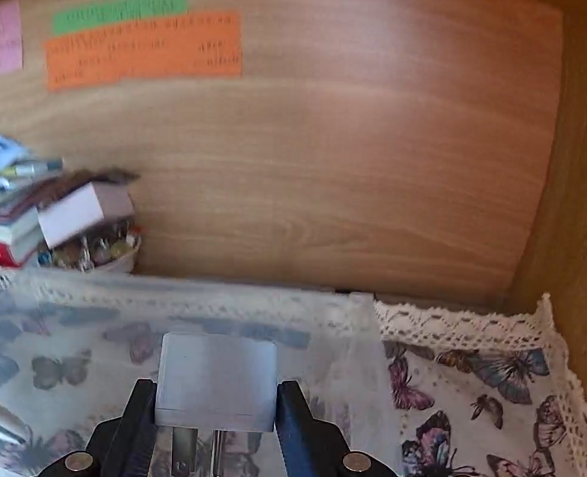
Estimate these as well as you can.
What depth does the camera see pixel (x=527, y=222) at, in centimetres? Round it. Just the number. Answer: 34
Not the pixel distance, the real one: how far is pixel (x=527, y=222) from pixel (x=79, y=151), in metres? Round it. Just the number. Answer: 0.48
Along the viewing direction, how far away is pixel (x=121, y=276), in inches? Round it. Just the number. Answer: 12
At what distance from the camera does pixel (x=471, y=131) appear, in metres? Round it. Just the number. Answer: 0.32
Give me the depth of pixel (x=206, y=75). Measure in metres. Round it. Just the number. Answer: 0.31
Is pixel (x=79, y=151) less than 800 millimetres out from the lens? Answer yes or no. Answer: yes
